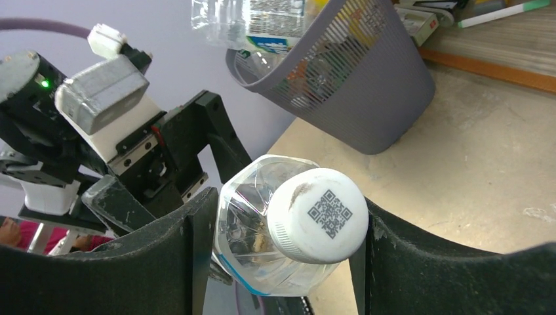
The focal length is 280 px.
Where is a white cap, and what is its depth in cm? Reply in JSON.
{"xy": [317, 214], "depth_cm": 8.9}
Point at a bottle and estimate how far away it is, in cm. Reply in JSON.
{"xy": [292, 220], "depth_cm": 8.7}
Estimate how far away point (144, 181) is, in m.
0.224
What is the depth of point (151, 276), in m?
0.071
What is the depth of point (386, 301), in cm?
8.5
